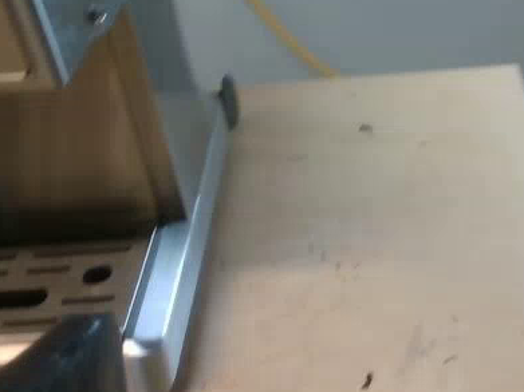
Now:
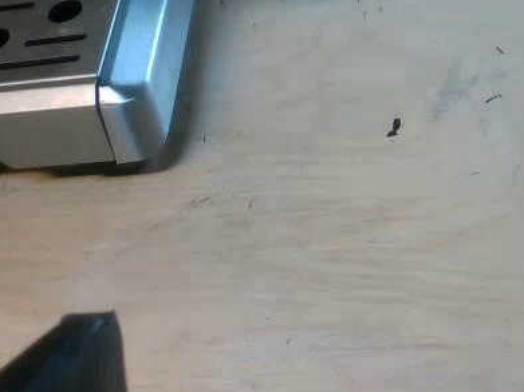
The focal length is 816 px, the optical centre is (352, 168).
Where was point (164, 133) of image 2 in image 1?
[171, 380]
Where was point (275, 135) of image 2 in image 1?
[265, 385]
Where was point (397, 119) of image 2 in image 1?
[369, 374]
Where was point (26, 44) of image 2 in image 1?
[62, 302]
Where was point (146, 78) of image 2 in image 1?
[163, 333]
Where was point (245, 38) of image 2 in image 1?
[242, 297]
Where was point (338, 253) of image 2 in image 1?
out of view
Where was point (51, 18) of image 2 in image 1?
[85, 280]
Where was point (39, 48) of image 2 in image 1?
[73, 306]
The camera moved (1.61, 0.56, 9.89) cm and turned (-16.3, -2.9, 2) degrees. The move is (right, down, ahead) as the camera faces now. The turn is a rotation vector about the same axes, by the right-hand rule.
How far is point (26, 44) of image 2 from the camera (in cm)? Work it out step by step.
Match in image 1: (62, 302)
Lens distortion: small
Without the rotation = (62, 302) rotated by (16.3, 2.9, -2) degrees = (111, 77)
Disparity in x = 111 - 26 = 85 px
Pixels from centre = 111 - 352 = -241 px
Depth = (focal length * move right - pixels from centre * move ahead) / disparity = (816 * 1.61 - (-241) * 9.89) / 85 = (1313.76 - (-2383.49)) / 85 = 3697.25 / 85 = 43.5 cm
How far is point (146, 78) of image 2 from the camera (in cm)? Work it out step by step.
Match in image 1: (163, 333)
Lens distortion: small
Without the rotation = (163, 333) rotated by (16.3, 2.9, -2) degrees = (211, 104)
Disparity in x = 211 - 146 = 65 px
Pixels from centre = 211 - 352 = -141 px
Depth = (focal length * move right - pixels from centre * move ahead) / disparity = (816 * 1.61 - (-141) * 9.89) / 65 = (1313.76 - (-1394.49)) / 65 = 2708.25 / 65 = 41.7 cm
